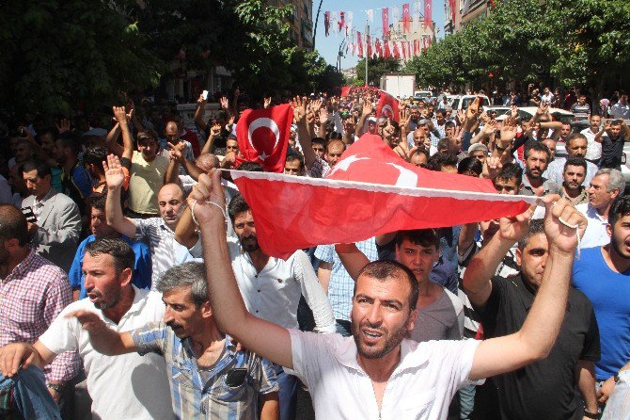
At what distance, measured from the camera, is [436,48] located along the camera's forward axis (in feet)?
219

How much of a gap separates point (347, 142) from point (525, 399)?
739 centimetres

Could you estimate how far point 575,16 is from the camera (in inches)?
832

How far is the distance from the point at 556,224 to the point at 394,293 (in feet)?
2.11

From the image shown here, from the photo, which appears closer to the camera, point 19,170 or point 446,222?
point 446,222

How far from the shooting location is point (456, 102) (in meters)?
33.4

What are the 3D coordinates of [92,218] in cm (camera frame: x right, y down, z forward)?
(-161, 6, 484)

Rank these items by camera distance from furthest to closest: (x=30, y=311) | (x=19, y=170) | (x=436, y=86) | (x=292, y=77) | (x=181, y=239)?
(x=436, y=86), (x=292, y=77), (x=19, y=170), (x=181, y=239), (x=30, y=311)

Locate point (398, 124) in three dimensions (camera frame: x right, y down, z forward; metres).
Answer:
(1.16, -1.19, 9.37)

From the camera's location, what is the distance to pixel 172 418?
3289mm

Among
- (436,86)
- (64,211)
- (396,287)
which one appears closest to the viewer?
(396,287)

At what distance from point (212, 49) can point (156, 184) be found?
1471 cm

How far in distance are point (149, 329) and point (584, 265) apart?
2.48 metres

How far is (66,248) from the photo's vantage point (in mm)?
5629

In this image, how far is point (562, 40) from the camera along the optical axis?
78.4 ft

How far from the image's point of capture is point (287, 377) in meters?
3.76

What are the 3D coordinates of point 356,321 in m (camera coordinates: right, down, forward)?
(0.15, 0.41, 2.48)

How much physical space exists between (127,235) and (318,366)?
2.53 metres

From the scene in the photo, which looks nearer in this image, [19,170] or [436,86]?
[19,170]

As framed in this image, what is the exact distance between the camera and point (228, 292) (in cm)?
251

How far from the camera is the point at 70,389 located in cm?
386

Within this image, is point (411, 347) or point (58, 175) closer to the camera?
point (411, 347)

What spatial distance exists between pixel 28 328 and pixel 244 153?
359 cm
